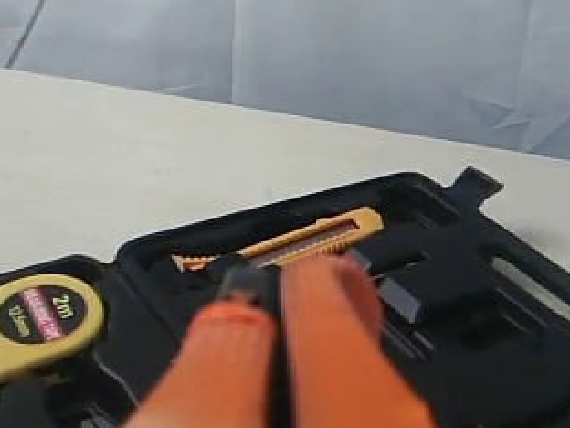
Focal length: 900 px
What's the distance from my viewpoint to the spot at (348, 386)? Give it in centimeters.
Roughly 8.7 centimeters.
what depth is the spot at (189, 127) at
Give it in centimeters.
68.0 centimeters.
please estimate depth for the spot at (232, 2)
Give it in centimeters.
75.3 centimeters or so.
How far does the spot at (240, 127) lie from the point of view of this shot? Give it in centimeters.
I'd say 69.0 centimeters.
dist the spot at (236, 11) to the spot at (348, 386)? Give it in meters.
Somewhere around 0.697 meters.
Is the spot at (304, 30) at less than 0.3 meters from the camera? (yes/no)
no
